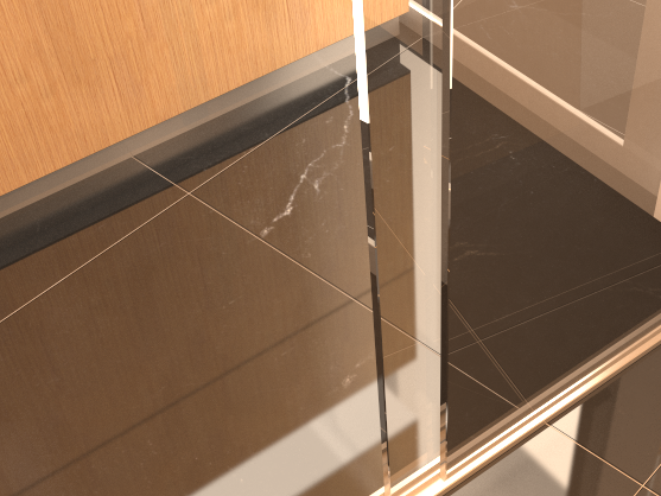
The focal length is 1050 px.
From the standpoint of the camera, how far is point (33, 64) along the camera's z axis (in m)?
2.44

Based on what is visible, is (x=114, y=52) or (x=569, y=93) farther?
(x=114, y=52)

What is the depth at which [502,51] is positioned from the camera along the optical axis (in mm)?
1389

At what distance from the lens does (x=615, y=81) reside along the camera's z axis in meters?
1.59

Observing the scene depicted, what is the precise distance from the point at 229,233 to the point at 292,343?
1.31 feet

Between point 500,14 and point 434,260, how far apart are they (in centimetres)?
42

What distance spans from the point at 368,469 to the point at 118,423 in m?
0.54

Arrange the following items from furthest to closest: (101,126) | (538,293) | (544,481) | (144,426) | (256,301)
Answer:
1. (101,126)
2. (256,301)
3. (144,426)
4. (544,481)
5. (538,293)

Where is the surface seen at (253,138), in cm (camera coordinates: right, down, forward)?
(-20, -29, 283)

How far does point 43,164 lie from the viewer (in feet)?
8.52

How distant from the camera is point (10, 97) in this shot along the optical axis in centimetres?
245

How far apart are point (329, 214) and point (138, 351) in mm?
591

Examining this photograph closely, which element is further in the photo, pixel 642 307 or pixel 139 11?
pixel 139 11

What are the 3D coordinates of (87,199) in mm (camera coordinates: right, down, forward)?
(-614, -120, 2703)

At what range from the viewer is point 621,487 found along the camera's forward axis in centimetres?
198

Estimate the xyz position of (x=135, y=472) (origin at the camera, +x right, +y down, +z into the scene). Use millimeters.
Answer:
(-388, 449, 2096)

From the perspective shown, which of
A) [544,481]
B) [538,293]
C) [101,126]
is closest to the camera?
[538,293]

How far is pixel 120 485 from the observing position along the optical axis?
2.08m

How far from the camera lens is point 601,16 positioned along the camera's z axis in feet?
4.84

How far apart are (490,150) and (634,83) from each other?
30 cm

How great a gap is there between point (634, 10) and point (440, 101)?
13.2 inches

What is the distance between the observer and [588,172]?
1.68 metres

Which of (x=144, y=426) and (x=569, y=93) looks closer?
(x=569, y=93)
